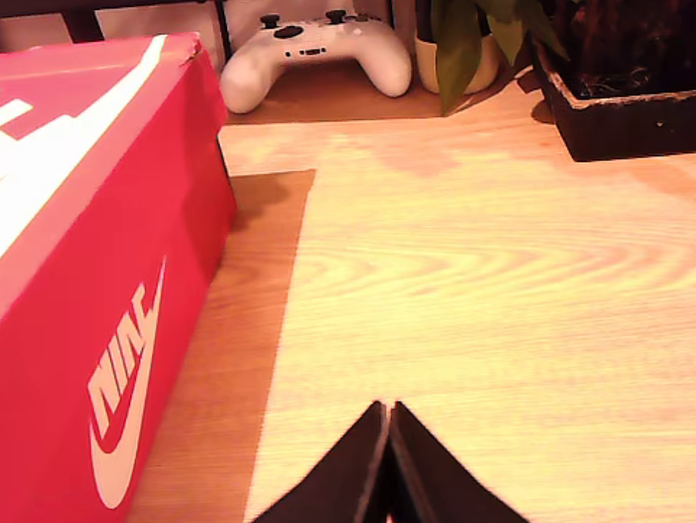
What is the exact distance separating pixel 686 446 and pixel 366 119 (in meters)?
0.35

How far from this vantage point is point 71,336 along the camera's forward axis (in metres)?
0.22

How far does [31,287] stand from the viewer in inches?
7.90

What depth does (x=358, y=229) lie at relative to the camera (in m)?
0.40

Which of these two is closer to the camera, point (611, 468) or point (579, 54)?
point (611, 468)

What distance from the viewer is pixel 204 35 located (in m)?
0.56

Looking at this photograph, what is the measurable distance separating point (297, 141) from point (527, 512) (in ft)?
1.13

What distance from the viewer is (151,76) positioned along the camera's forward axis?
333 mm

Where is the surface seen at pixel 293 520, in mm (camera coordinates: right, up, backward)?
(-7, -34, -85)

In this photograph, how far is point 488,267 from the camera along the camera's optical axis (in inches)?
13.71

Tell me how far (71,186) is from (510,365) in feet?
0.63

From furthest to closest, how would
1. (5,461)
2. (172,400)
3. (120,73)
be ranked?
(120,73), (172,400), (5,461)

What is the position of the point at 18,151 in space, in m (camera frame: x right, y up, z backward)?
(-0.135, 0.045, -0.280)

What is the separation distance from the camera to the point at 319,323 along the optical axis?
332 millimetres

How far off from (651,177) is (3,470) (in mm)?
364

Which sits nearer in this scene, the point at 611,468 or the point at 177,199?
the point at 611,468

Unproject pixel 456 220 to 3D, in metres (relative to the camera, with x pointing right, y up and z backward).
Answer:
(0.064, 0.024, -0.388)

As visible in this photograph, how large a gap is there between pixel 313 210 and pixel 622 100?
198 millimetres

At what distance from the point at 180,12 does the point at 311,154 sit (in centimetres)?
17.1

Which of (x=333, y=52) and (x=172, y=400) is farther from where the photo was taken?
(x=333, y=52)

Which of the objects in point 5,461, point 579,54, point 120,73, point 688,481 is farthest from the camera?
point 579,54

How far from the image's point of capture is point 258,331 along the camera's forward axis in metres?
0.34

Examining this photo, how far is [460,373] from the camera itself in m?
0.29
